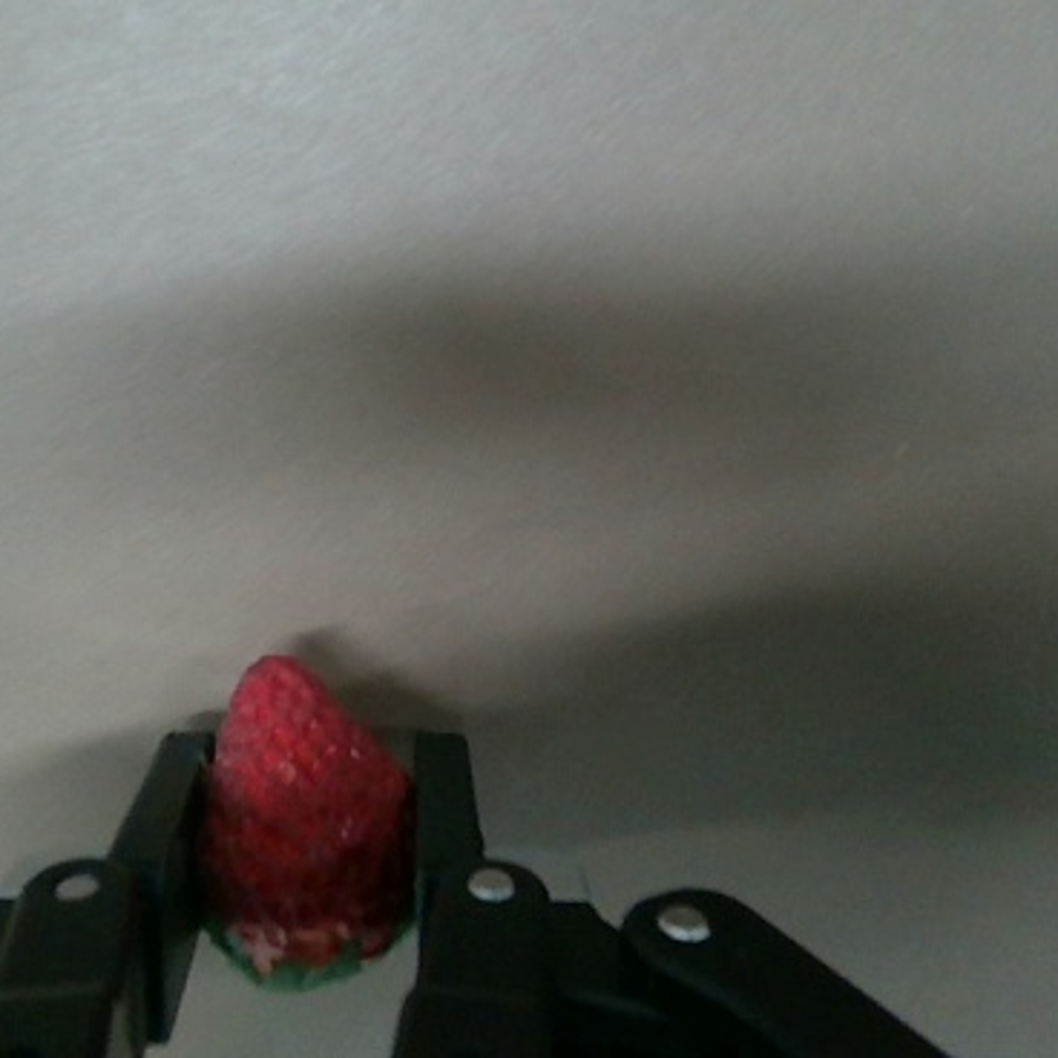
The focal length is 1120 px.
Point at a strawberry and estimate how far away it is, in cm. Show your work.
Pixel: (309, 812)
Opposite edges: (306, 668), (306, 984)
Size in the image = 984 - 668 = 316 px
Actual size: about 3.8 cm
Depth = focal length * actual size / size in the image = 1120 * 3.8 / 316 = 13.5 cm
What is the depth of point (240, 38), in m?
0.145
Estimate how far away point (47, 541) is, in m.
0.158
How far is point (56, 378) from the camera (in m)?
0.154
